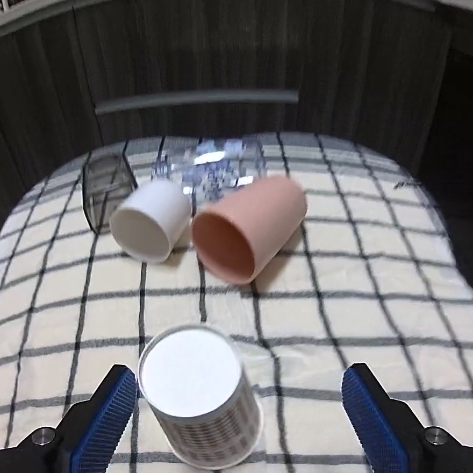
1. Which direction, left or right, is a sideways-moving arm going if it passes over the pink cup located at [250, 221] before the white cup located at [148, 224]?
left
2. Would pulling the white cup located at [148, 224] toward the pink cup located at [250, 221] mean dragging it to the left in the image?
no
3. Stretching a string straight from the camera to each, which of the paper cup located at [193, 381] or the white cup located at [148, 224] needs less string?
the paper cup
